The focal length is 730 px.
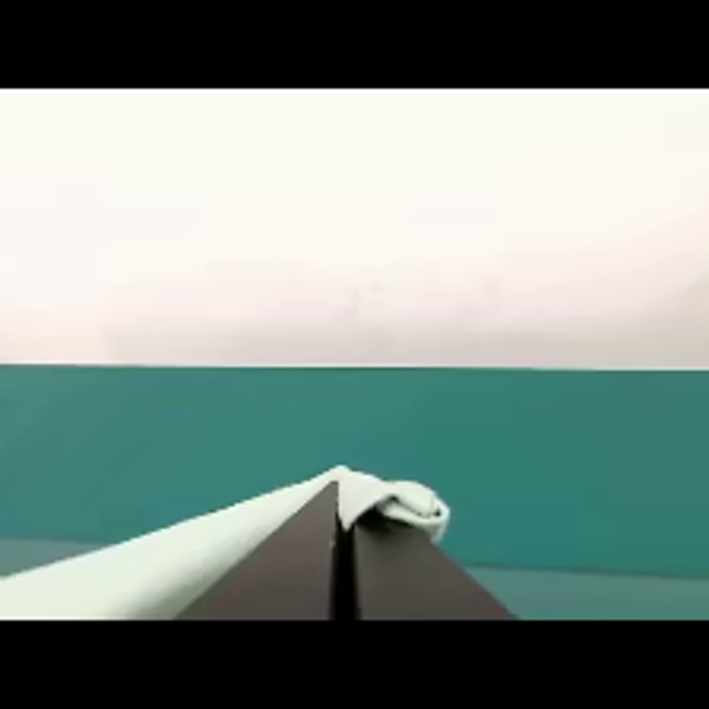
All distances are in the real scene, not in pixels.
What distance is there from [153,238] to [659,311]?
0.589 meters

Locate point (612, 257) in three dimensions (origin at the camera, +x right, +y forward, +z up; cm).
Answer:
(33.5, 80.0, 15.0)

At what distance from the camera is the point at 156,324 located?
3.002ft

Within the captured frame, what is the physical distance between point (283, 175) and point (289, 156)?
0.073 ft

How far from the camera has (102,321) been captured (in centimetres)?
92.1

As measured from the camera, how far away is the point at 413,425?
2.430 feet

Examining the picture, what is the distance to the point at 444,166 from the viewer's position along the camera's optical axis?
76.3 cm

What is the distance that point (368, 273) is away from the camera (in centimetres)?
84.4

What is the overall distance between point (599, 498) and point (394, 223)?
1.184ft

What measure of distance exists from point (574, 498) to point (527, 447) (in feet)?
0.217

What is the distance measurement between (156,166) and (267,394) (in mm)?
281

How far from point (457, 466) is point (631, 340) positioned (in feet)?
0.965

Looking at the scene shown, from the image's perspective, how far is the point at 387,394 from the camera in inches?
29.40

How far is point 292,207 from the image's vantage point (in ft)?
2.650

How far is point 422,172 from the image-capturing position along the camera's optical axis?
770 millimetres

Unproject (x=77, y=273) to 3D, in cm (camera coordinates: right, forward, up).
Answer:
(-28.1, 88.7, 14.7)

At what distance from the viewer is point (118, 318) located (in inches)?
36.06

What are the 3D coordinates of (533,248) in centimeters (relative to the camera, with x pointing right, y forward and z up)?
(25.0, 80.4, 16.1)
